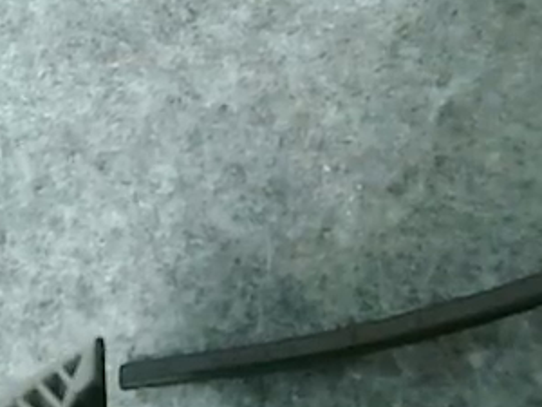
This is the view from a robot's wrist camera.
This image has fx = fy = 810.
How far from the surface at (414, 214) is the surface at (270, 274) (cm)? Leave out the unit. Answer: 2.9
For this image, determine the depth of the surface at (537, 304). [cm] Leave out the unit. Answer: 14.2
Compute the norm of the vector from the surface at (345, 64) to the surface at (112, 353). [cm] Leave out the unit. Answer: 7.3
How far apart, point to point, are the surface at (49, 322) and the surface at (537, 304) (cm)? Leave out the unit. Answer: 9.3
distance from camera to the surface at (49, 322) (cm)? Leave out the unit. Answer: 16.3
Give the depth of the surface at (345, 64) relative to the camera. [cm] Leave out the unit. Answer: 16.2
If I'm looking through this camera, how far away is the surface at (112, 353) (cm)? Leave out the unit. Answer: 15.9
